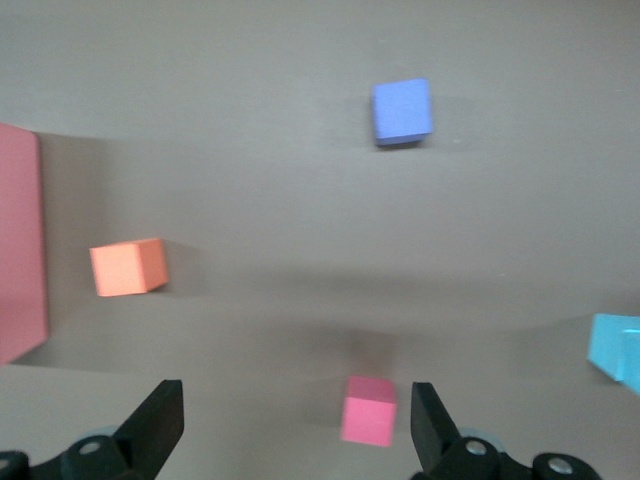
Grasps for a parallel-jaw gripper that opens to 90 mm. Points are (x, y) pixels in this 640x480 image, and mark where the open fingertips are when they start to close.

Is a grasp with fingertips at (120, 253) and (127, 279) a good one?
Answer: No

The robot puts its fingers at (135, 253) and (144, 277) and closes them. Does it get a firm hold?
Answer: No

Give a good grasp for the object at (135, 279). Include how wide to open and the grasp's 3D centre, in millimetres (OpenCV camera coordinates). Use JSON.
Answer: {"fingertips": [[119, 238], [139, 294]], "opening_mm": 79, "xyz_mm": [-254, 29, 507]}

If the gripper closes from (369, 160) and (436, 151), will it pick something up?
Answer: No

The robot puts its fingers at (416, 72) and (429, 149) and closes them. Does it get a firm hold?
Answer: Yes

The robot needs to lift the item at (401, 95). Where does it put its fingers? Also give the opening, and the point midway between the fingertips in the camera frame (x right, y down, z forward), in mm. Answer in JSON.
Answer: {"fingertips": [[365, 118], [433, 110]], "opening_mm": 79, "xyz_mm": [89, -152, 452]}

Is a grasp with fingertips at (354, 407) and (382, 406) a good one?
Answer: No

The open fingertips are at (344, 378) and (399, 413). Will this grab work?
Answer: Yes

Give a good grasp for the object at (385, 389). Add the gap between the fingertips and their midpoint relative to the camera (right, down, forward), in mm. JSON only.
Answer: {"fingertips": [[337, 405], [398, 413]], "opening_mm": 80, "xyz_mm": [58, 214, 502]}

